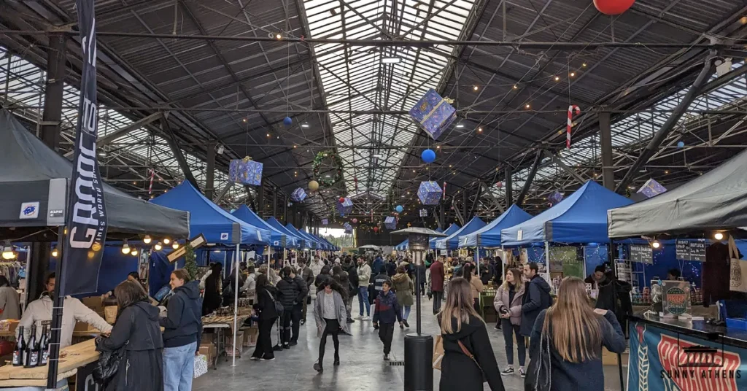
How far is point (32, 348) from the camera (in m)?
4.02
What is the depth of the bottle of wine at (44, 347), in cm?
415.6
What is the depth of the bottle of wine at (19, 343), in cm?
407.4
